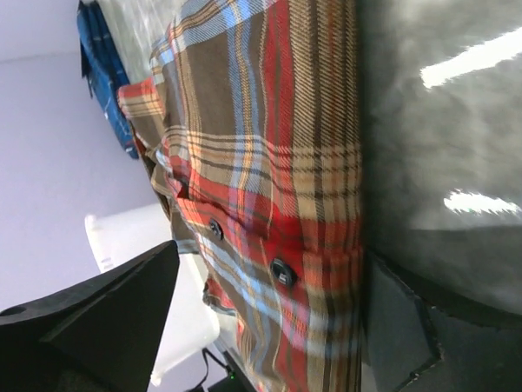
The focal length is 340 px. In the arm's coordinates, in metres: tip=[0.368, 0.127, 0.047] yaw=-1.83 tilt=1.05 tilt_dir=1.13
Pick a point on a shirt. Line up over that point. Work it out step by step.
Shirt: pixel (243, 116)
Spot straight below the gripper: (263, 249)
Offset right in the picture: about -0.031 m
Offset up in the picture: about 0.048 m
Picture right, in the arm's axes = (cos(yaw), sin(yaw)) = (cos(-1.83), sin(-1.83)) = (-0.256, -0.967)
Picture up, in the arm's axes = (-sin(yaw), cos(yaw)) = (0.967, -0.256)
Move = offset right * picture right + offset up * picture up = -0.031 * (-0.256, -0.967) + 0.048 * (0.967, -0.256) = (0.054, 0.018) m
Goal = tip + move = (0.368, 0.127) + (0.054, 0.018) = (0.422, 0.145) m
Distance to move = sqrt(0.054^2 + 0.018^2) = 0.057 m
Lined up before moving (within 0.02 m)? 0.057 >= 0.02, so no
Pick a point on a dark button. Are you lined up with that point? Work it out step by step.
Dark button: pixel (281, 271)
Spot straight below the gripper: (263, 249)
Offset right in the picture: about 0.023 m
Offset up in the picture: about 0.012 m, after correcting for the viewing angle (in raw pixels, the point is below the landing spot)
Picture right, in the arm's axes = (cos(yaw), sin(yaw)) = (cos(-1.83), sin(-1.83)) = (-0.256, -0.967)
Picture up, in the arm's axes = (-sin(yaw), cos(yaw)) = (0.967, -0.256)
Move = offset right * picture right + offset up * picture up = 0.023 * (-0.256, -0.967) + 0.012 * (0.967, -0.256) = (0.006, -0.025) m
Goal = tip + move = (0.368, 0.127) + (0.006, -0.025) = (0.374, 0.102) m
Distance to move = sqrt(0.006^2 + (-0.025)^2) = 0.026 m
Lined up (within 0.02 m)? 0.026 >= 0.02, so no
